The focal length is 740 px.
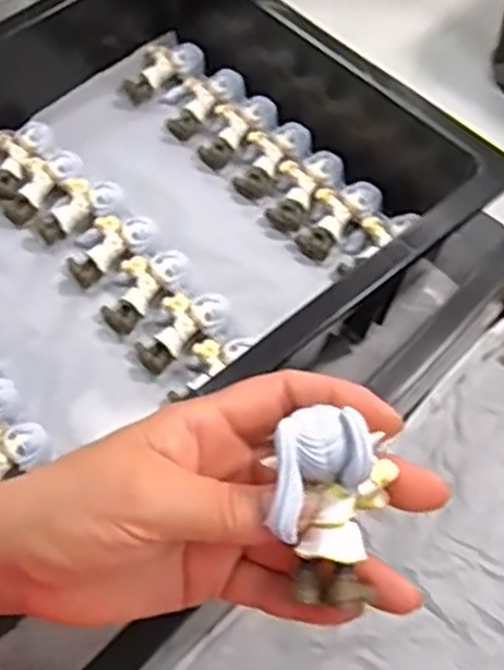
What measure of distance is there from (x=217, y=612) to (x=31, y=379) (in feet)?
0.60

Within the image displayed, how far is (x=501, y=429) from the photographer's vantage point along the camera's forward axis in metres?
0.45

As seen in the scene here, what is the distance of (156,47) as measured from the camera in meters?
0.57

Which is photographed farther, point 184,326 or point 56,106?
point 56,106

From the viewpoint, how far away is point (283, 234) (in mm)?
512

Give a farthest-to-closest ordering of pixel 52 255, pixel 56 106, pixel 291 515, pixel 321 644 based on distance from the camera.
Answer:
1. pixel 56 106
2. pixel 52 255
3. pixel 321 644
4. pixel 291 515

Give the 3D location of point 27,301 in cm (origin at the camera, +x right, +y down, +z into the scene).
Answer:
(-14.9, -2.2, 48.0)

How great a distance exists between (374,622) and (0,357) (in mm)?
268

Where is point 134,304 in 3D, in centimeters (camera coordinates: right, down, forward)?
(-7.4, -1.9, 46.0)

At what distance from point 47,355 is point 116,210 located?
0.11 meters

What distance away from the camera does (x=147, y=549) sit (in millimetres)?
230

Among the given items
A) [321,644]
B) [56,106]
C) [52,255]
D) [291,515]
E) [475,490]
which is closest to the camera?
[291,515]

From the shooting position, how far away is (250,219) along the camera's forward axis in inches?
20.37

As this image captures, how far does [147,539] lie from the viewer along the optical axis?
22.7cm

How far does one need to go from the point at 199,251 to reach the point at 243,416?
0.26 m

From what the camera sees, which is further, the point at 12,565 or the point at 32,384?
the point at 32,384

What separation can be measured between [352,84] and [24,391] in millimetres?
329

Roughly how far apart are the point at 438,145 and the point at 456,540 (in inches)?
10.74

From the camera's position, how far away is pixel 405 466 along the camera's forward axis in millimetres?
250

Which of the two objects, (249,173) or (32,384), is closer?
(32,384)

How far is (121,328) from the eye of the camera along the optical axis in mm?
464

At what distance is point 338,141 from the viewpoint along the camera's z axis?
525mm

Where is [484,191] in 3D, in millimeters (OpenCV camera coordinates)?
(127, -79, 426)
